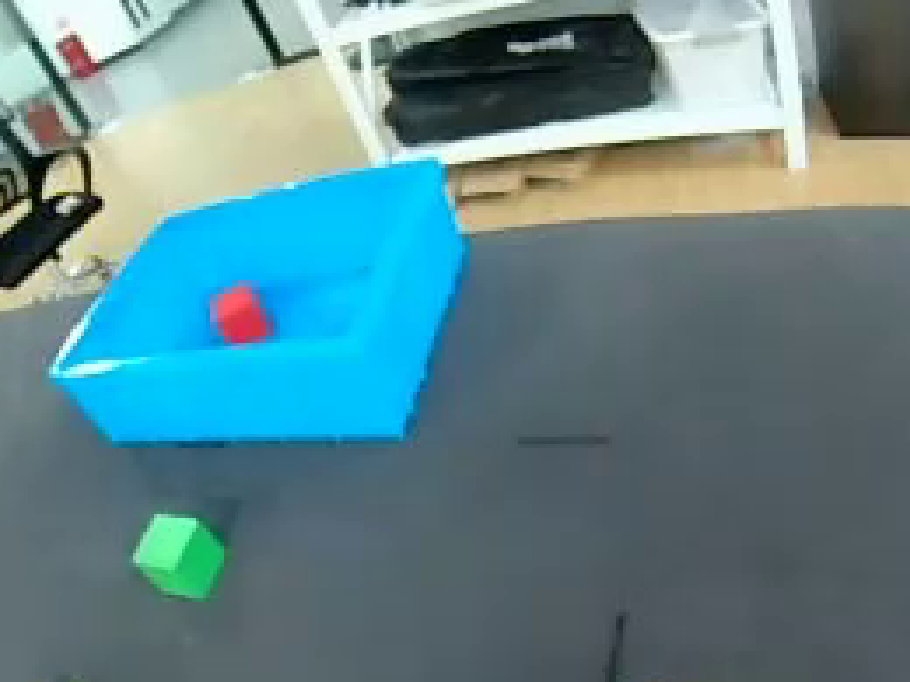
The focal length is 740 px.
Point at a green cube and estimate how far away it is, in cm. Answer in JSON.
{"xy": [176, 557], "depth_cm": 35.2}
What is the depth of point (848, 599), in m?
0.238
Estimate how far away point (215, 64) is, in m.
3.477
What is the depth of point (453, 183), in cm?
190.8
